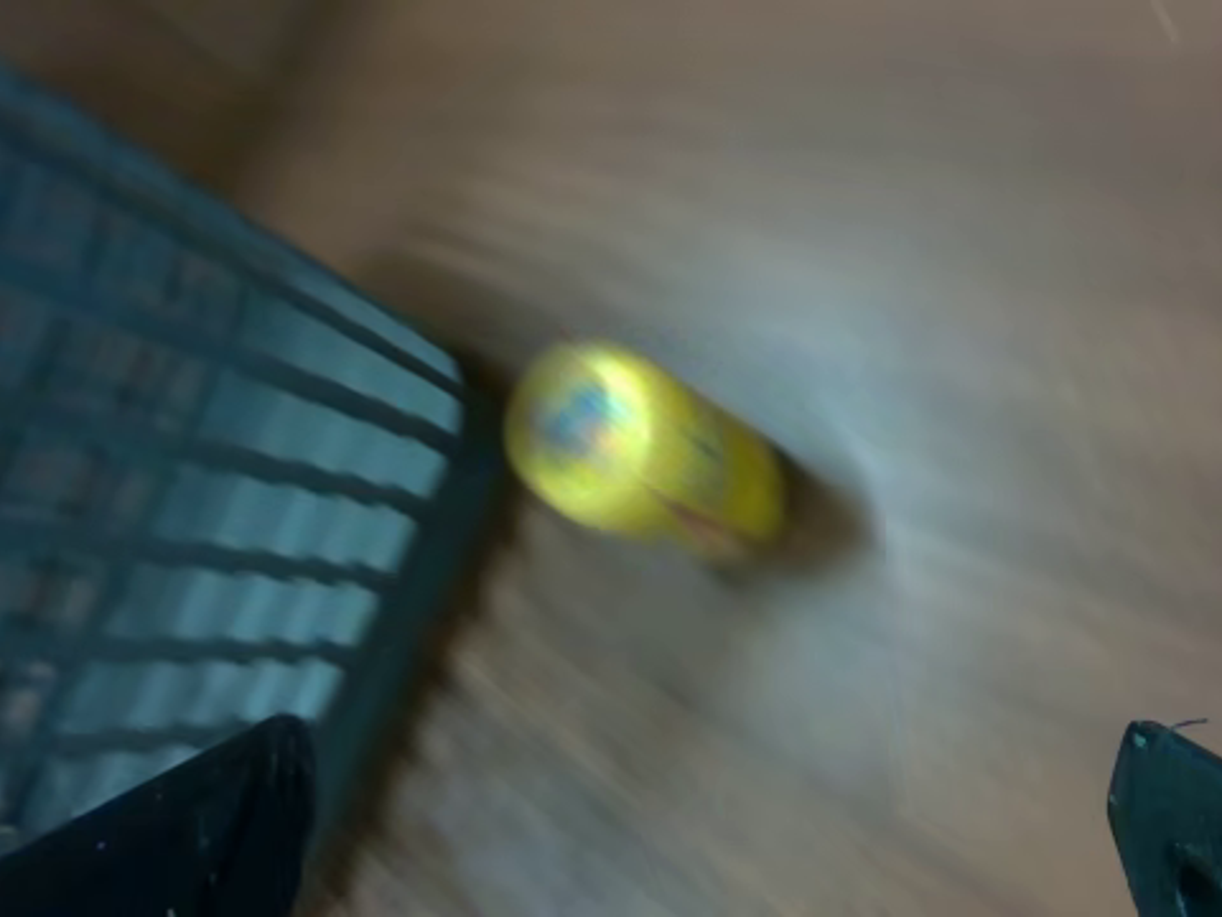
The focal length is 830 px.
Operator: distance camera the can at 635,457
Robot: 24.7cm
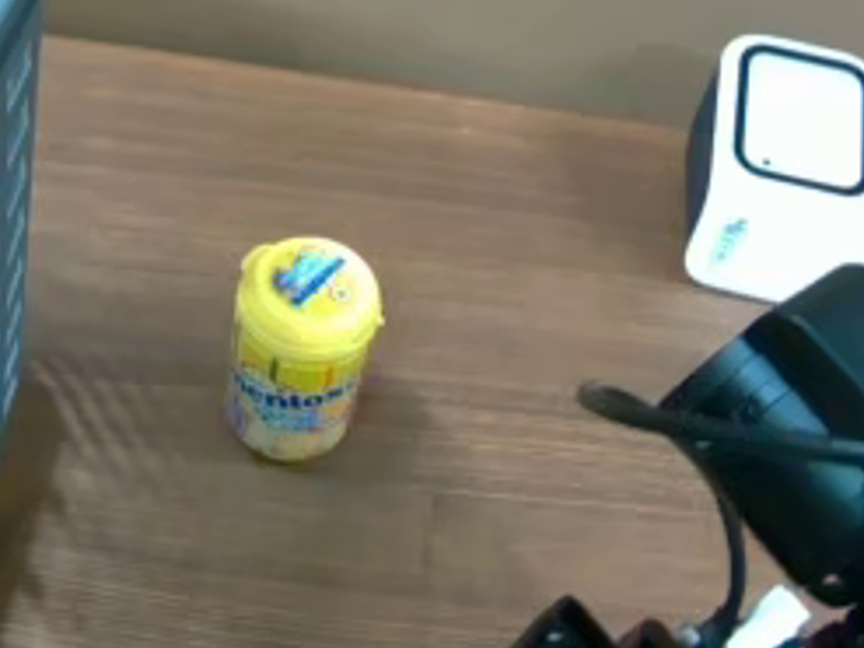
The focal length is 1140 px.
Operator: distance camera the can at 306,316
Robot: 43.5cm
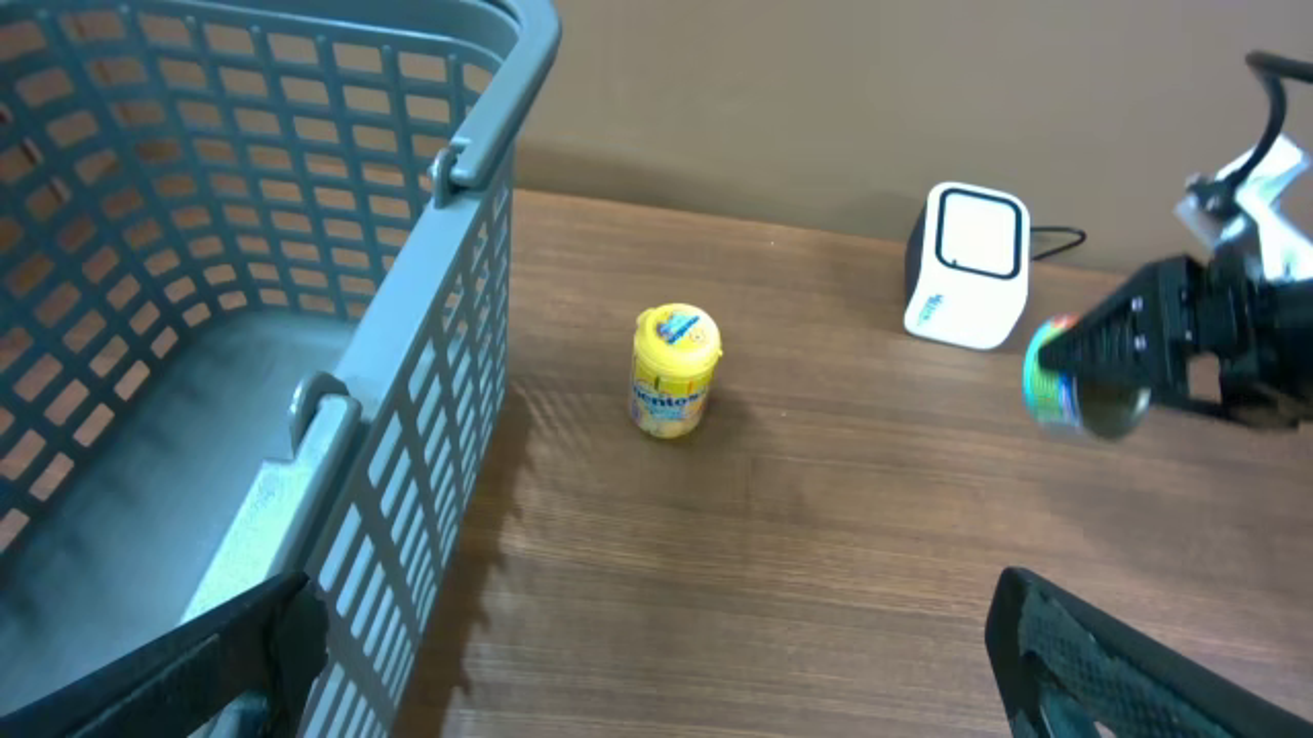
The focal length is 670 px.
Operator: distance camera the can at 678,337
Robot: 43.0cm
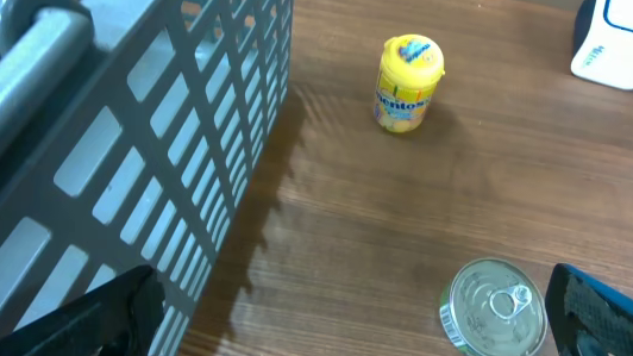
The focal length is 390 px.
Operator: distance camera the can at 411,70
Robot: 33.5cm
